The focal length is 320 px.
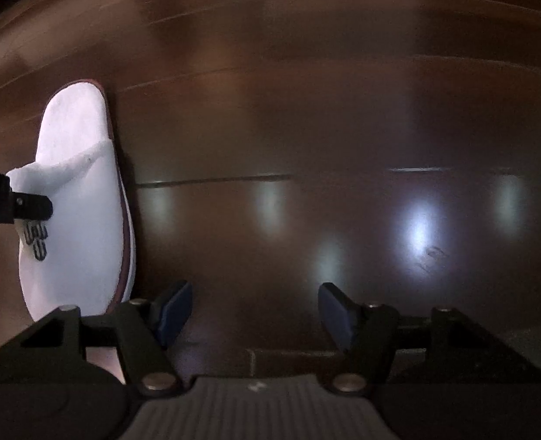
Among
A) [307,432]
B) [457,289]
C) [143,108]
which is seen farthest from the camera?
[143,108]

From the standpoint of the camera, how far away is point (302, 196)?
8.58 inches

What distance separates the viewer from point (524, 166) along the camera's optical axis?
0.623 ft

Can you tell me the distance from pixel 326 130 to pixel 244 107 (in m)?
0.07

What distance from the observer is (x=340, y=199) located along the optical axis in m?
0.21

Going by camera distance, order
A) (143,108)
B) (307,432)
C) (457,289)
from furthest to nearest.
1. (143,108)
2. (457,289)
3. (307,432)

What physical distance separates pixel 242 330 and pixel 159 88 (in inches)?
8.45

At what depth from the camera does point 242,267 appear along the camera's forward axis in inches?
8.45

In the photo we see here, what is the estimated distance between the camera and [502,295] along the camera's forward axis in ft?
0.58

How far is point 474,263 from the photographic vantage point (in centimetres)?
18.7

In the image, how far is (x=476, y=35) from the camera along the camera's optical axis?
0.22 meters

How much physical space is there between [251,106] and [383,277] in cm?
15.8

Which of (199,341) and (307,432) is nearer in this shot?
(307,432)

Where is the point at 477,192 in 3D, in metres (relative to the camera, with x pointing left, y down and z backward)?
(-0.147, -0.019, -0.195)

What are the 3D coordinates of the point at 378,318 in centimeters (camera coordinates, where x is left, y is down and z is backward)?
(-3.2, 2.9, -8.8)

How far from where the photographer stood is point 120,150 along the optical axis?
0.26 m

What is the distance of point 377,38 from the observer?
0.764ft

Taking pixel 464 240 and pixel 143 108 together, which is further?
pixel 143 108

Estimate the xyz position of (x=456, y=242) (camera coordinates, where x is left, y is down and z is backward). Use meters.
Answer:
(-0.125, 0.015, -0.192)

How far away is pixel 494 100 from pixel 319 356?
23.8 centimetres

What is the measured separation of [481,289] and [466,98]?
14.5cm

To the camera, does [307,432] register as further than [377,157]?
No

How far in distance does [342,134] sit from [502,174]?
12.7 cm
